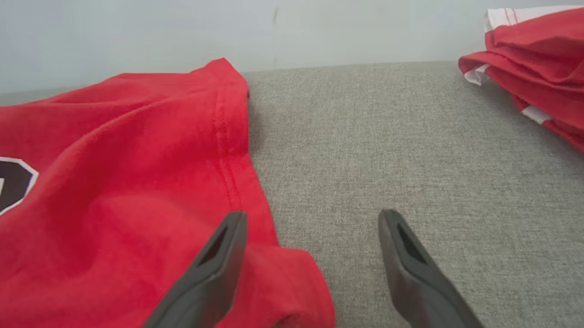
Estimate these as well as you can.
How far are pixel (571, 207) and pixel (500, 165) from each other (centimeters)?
3.5 centimetres
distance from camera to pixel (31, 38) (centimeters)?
47.5 centimetres
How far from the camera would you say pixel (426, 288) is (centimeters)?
7.2 centimetres
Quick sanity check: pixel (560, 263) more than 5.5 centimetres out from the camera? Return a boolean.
True
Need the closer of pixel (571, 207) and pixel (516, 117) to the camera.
Pixel (571, 207)
